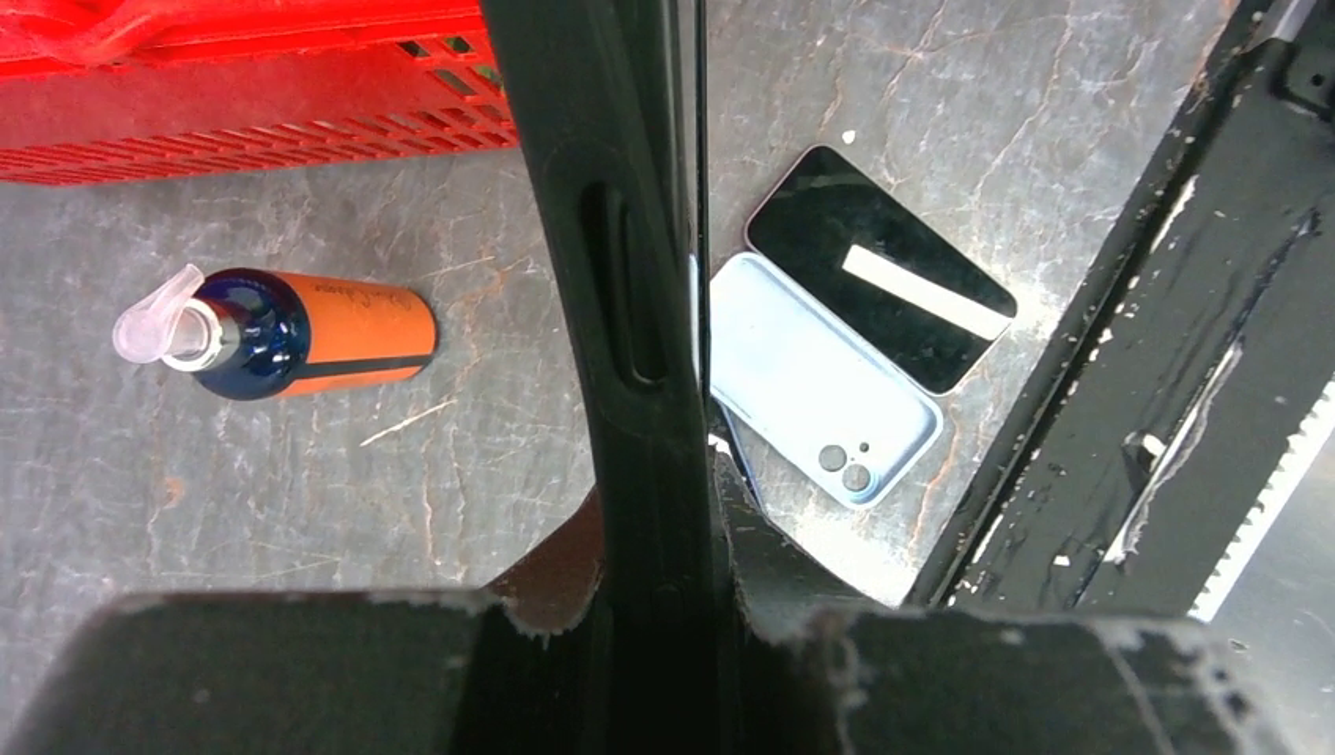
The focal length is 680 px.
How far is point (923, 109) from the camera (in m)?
0.37
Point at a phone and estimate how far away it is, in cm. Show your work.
Pixel: (841, 412)
Edges: (711, 303), (905, 467)
Size in pixels = sqrt((905 - 711)^2 + (467 - 303)^2) = 254 px
Real size: about 14.5 cm
Distance = focal length * real size / size in pixels = 680 * 14.5 / 254 = 38.8 cm
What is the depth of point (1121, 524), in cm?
37.4
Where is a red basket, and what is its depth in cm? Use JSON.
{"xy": [155, 87], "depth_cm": 25.1}
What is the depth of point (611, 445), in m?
0.07
